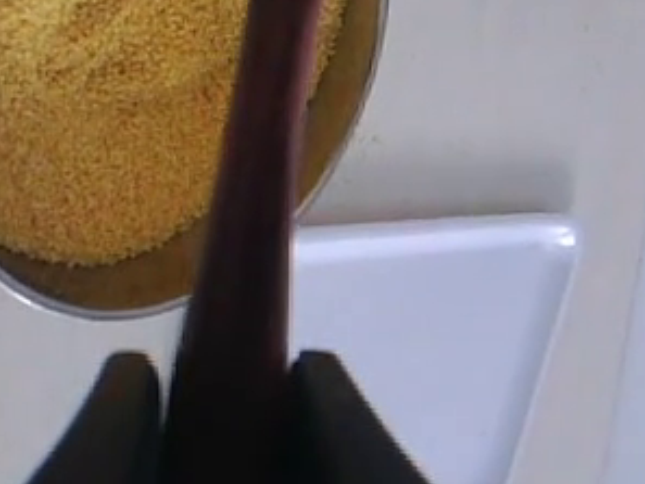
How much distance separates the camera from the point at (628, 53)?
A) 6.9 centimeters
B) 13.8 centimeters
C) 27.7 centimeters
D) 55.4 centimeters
D) 55.4 centimeters
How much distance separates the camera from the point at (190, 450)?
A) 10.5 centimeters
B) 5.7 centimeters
A) 10.5 centimeters
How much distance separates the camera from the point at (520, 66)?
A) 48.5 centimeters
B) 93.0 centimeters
A) 48.5 centimeters
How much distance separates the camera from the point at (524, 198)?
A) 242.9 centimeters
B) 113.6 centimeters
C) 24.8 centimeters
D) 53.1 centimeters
D) 53.1 centimeters
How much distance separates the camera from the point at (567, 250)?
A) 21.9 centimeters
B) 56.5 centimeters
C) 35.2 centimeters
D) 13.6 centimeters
B) 56.5 centimeters
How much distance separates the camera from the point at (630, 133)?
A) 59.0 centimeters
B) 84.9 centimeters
A) 59.0 centimeters
